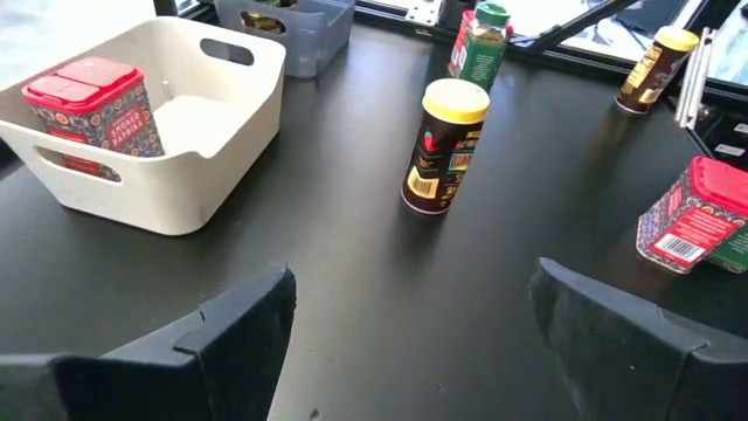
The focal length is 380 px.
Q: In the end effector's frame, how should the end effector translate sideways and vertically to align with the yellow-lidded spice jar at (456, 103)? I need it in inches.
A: right by 1.8 inches / up by 1.5 inches
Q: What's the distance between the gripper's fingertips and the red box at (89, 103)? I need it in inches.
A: about 10.5 inches
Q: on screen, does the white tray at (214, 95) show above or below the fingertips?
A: above
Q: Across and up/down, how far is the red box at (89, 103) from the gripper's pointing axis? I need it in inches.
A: left by 8.1 inches / up by 1.5 inches
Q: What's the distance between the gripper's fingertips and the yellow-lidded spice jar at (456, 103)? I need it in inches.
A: about 7.7 inches
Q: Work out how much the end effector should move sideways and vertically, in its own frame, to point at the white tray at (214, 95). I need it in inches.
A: left by 7.3 inches / up by 1.5 inches
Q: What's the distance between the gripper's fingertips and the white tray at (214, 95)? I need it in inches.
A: about 14.9 inches
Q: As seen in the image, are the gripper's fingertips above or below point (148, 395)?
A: above
